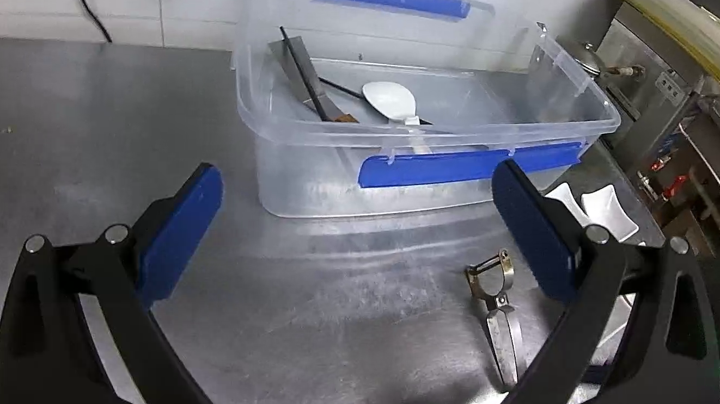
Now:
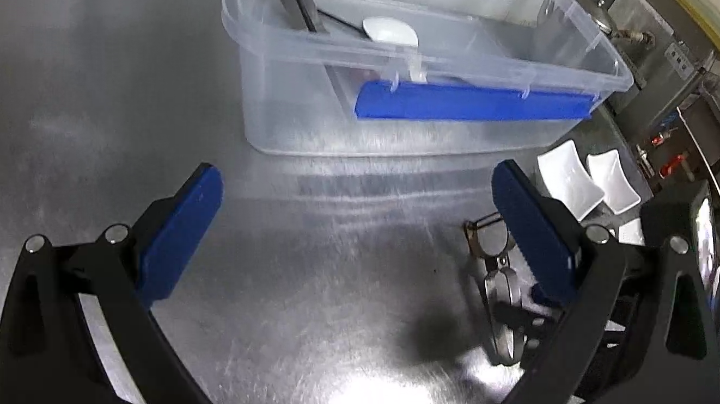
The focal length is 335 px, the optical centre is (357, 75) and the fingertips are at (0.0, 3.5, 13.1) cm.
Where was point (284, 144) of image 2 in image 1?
[295, 210]
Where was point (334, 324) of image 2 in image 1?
[348, 365]
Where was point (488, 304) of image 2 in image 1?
[491, 339]
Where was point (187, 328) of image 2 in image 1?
[216, 373]
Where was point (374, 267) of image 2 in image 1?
[383, 313]
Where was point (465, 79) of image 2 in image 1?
[459, 146]
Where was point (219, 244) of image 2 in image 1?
[241, 299]
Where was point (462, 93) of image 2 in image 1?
[458, 158]
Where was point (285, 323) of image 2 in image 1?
[303, 366]
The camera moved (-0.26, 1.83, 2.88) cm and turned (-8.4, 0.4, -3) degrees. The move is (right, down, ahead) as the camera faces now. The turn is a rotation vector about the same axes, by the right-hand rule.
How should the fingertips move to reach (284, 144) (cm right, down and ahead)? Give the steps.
In image 1: (295, 210)
Lens distortion: small
Corrected for the turn = (295, 210) rotated by (8.4, -0.4, 3) degrees = (290, 153)
Shift in y = 153 - 144 = 9 px, too small to triangulate
Estimated depth ~ 26.3 cm
Right of the camera ~ -6.0 cm
Down from the camera ~ 5.6 cm
Offset = (right, down, depth) - fingertips = (-6.0, 5.6, 26.3) - (0.0, 3.5, 13.1) = (-6.0, 2.1, 13.2) cm
Would closing now pinch that exact spot? no
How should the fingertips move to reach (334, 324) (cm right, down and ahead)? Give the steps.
In image 1: (348, 365)
Lens distortion: too large to triangulate
Estimated depth ~ 18.6 cm
Right of the camera ~ -1.7 cm
Down from the camera ~ 17.5 cm
Offset = (right, down, depth) - fingertips = (-1.7, 17.5, 18.6) - (0.0, 3.5, 13.1) = (-1.7, 14.0, 5.5) cm
Would closing now pinch that exact spot? no
